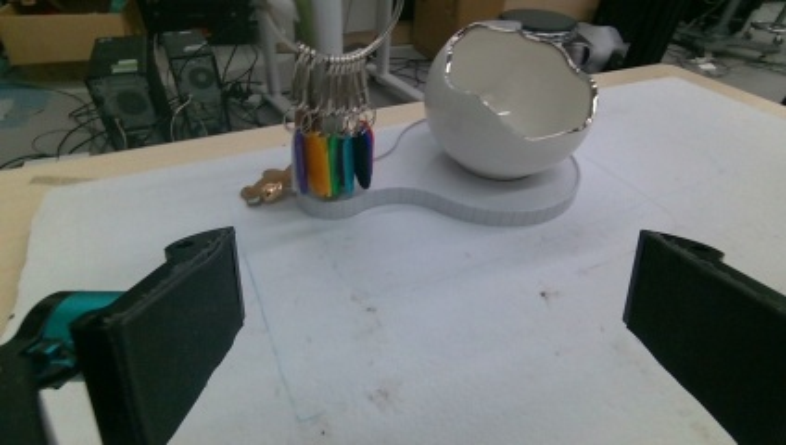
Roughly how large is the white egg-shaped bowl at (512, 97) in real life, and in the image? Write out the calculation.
Real size ≈ 12.3 cm
Edge pixels: (429, 77), (584, 135)
Apparent size = √((584 - 429)² + (135 - 77)²) = 165 px
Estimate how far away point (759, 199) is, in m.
0.364
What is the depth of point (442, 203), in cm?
32.1
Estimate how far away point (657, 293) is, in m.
0.086
